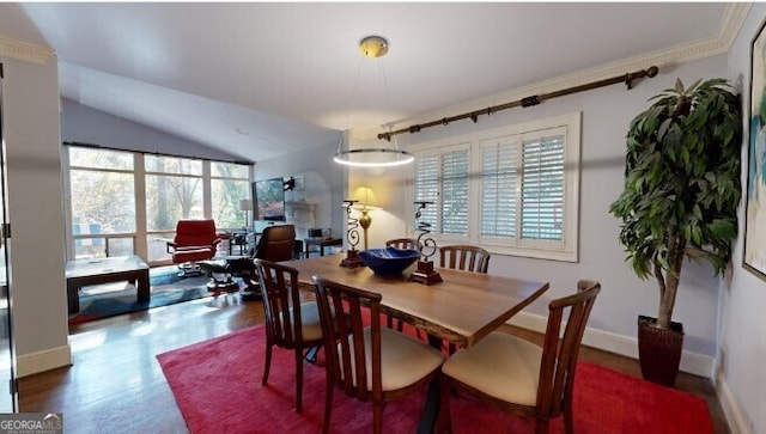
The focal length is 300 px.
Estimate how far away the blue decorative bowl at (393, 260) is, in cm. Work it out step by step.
Opposite edges: (361, 259), (419, 253)
True size ≈ 37.5 cm
Size in pixels = √((419 − 361)² + (259 − 253)²) = 58 px
Distance = focal length × true size ÷ size in pixels = 300 × 37.5 ÷ 58 = 194.0 cm
